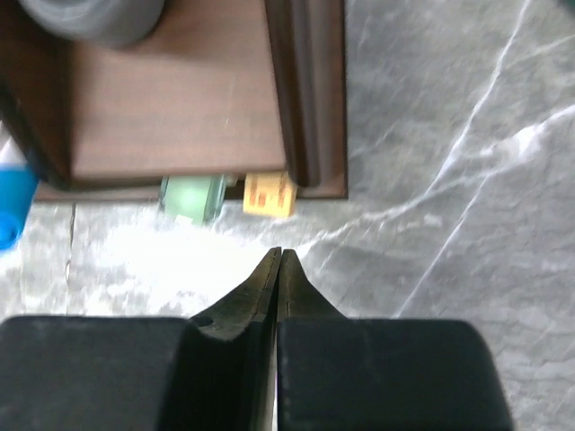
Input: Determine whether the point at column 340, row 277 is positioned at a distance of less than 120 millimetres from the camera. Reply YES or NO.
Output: NO
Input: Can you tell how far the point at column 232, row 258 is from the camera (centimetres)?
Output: ~19.4 centimetres
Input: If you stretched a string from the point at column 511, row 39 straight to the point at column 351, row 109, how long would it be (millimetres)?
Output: ~77 millimetres
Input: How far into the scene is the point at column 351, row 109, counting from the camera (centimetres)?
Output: ~17.4 centimetres
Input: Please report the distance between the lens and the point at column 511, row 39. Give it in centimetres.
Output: ~15.9 centimetres
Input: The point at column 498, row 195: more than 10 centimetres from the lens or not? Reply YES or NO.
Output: YES
